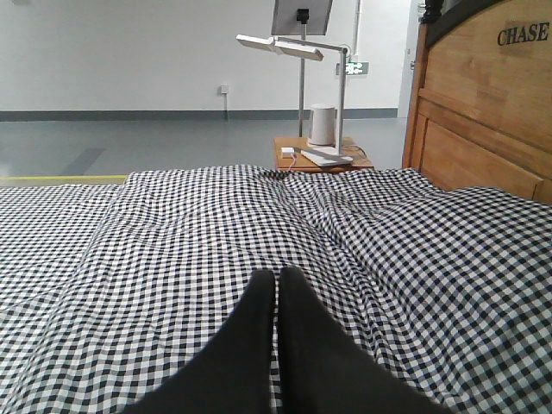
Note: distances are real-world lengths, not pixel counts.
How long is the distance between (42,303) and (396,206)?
0.793 meters

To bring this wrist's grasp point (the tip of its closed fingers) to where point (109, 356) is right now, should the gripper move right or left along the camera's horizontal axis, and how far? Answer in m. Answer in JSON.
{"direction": "left", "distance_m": 0.247}

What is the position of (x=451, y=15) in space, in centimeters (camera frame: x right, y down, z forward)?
(49.8, -52.2, 125.0)

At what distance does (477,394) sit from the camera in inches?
22.88

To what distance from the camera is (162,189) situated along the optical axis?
1.314 m

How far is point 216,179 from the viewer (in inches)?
52.09

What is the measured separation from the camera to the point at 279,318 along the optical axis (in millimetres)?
108

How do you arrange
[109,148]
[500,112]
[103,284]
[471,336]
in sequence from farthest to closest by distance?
1. [109,148]
2. [500,112]
3. [103,284]
4. [471,336]

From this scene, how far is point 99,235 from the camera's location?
1.044 m

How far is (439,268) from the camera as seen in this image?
0.767 meters

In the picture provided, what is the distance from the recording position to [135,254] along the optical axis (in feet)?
3.035

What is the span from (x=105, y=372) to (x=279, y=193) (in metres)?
0.759

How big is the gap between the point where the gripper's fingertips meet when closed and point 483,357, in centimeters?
60.2

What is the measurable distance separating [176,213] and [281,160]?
2.332ft

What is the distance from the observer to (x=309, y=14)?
7.020ft

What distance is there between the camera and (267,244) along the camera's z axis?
0.937 m

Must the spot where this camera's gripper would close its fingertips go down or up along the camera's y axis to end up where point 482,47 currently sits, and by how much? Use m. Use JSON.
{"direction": "up", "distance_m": 0.408}

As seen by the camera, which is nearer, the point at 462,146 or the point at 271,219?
the point at 271,219

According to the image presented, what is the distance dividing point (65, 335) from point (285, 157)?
4.140 ft

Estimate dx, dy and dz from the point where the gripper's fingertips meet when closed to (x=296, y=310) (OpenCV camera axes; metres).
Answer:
(0.004, -0.005, -0.028)

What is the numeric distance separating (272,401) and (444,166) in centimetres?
102.0

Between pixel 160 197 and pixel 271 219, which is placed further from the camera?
pixel 160 197

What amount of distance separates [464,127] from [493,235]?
0.533 meters

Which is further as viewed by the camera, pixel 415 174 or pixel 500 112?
pixel 415 174

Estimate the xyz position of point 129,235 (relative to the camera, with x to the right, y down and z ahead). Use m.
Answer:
(-0.353, 0.095, 1.013)

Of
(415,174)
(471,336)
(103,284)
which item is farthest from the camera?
(415,174)

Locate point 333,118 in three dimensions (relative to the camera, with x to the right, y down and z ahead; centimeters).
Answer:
(24.5, -34.8, 192.9)
